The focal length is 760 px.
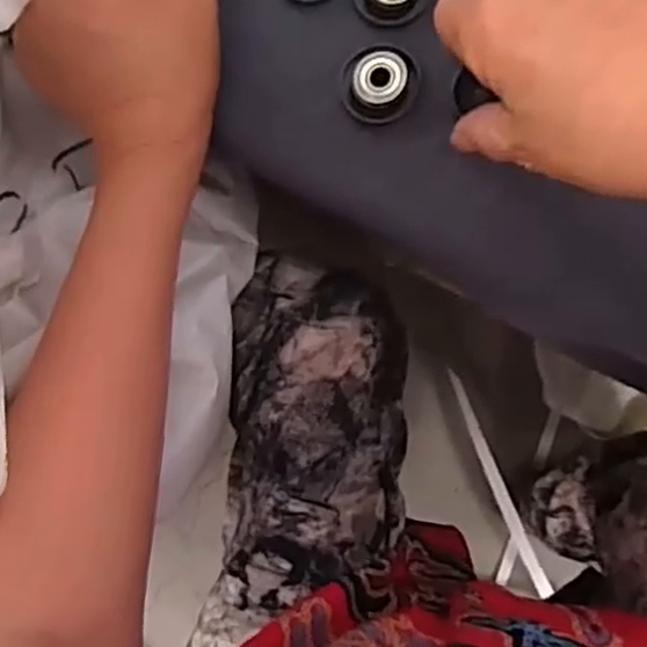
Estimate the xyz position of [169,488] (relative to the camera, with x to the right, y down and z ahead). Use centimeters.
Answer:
(-7.7, 8.3, 36.5)

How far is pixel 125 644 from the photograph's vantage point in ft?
0.935

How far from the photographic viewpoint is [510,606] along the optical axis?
45.3cm

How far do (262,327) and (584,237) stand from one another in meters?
0.151

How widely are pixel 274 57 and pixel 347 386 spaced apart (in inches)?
6.17

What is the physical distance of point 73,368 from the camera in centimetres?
29.0

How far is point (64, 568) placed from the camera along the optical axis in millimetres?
257

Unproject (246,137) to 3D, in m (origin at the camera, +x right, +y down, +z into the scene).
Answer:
(-0.038, -0.083, 0.359)

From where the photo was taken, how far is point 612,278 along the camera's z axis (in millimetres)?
376

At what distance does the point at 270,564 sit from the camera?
41.5cm

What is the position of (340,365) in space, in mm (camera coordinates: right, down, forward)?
(6, 23, 389)

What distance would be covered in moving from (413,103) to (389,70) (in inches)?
0.72

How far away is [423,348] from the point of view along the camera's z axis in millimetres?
816

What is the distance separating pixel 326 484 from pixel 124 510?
5.45 inches

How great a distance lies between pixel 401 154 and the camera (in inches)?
14.19

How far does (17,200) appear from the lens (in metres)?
0.383

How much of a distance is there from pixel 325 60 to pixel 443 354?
0.492 meters

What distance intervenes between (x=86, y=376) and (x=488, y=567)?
0.633 meters
